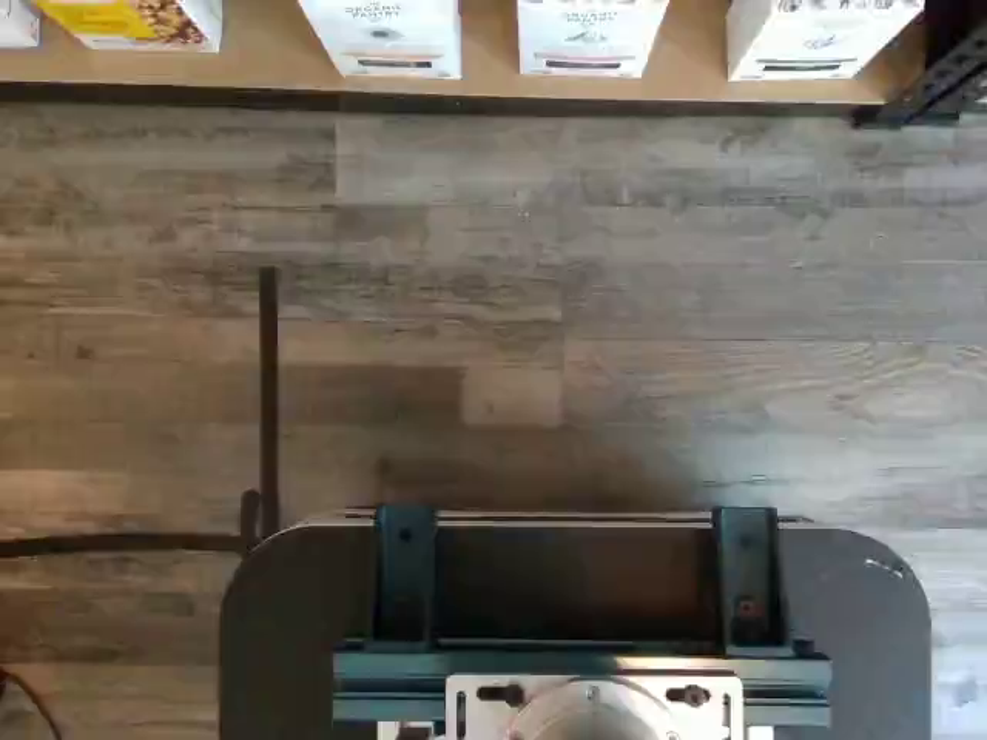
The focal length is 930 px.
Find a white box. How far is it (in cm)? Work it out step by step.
Position in the image: (779, 39)
Endpoints: (728, 40), (890, 40)
Size in pixels = 890 - 728 = 162 px
Physical size ≈ 14.7 cm
Distance = focal length · physical size / size in pixels = 930 · 14.7 / 162 = 84.4 cm
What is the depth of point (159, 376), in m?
1.002
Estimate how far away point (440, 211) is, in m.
0.997
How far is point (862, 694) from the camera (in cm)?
67.7
